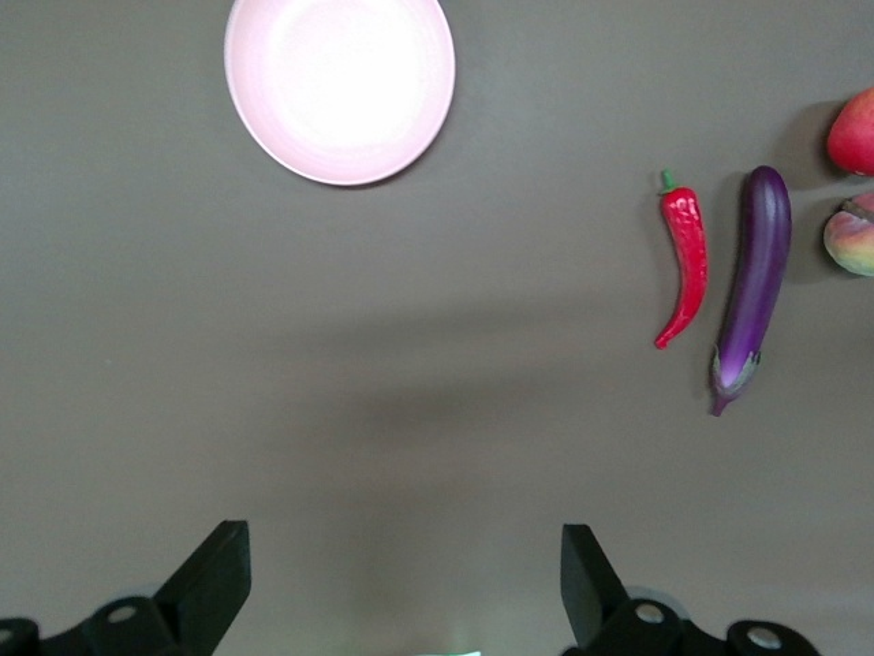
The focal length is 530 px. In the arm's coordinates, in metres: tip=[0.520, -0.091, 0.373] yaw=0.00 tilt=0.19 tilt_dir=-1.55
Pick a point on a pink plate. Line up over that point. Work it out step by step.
Pink plate: pixel (342, 85)
Going straight down, the gripper lands at: (428, 292)
Error right in the picture ≈ -0.073 m
Error up in the picture ≈ 0.192 m
Picture right, in the arm's axes = (cos(yaw), sin(yaw)) = (cos(0.00), sin(0.00)) = (1.000, 0.000)
Picture up, in the arm's axes = (-sin(yaw), cos(yaw)) = (0.000, 1.000)
Move = error right * picture right + error up * picture up = -0.073 * (1.000, 0.000) + 0.192 * (0.000, 1.000) = (-0.073, 0.192) m
Goal = tip + move = (0.520, -0.091) + (-0.073, 0.192) = (0.447, 0.101) m
Length of the move = sqrt((-0.073)^2 + 0.192^2) = 0.205 m
Already lined up (within 0.02 m)? 0.205 >= 0.02, so no
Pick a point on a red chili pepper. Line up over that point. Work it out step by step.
Red chili pepper: pixel (680, 211)
Going straight down, the gripper lands at: (428, 292)
Error right in the picture ≈ 0.239 m
Error up in the picture ≈ 0.076 m
Picture right, in the arm's axes = (cos(yaw), sin(yaw)) = (cos(0.00), sin(0.00)) = (1.000, 0.000)
Picture up, in the arm's axes = (-sin(yaw), cos(yaw)) = (0.000, 1.000)
Move = error right * picture right + error up * picture up = 0.239 * (1.000, 0.000) + 0.076 * (0.000, 1.000) = (0.239, 0.076) m
Goal = tip + move = (0.520, -0.091) + (0.239, 0.076) = (0.759, -0.015) m
Length of the move = sqrt(0.239^2 + 0.076^2) = 0.251 m
Already lined up (within 0.02 m)? 0.251 >= 0.02, so no
